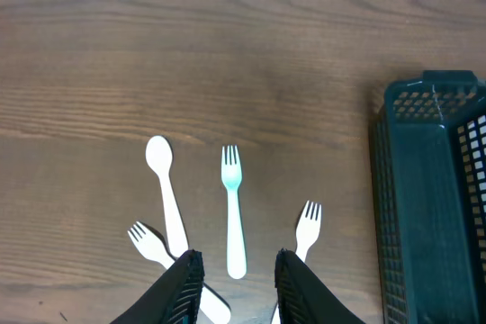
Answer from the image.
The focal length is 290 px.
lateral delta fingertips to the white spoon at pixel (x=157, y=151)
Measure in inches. left by 4.0 in
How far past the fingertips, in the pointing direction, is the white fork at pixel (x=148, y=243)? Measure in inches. 8.0 in
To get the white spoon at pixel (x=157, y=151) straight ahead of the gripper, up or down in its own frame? down
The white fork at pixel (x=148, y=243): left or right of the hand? left
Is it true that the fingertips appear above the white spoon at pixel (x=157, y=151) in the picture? no
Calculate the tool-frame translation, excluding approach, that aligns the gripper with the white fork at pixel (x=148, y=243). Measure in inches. left by 4.2 in / down by 6.7 in
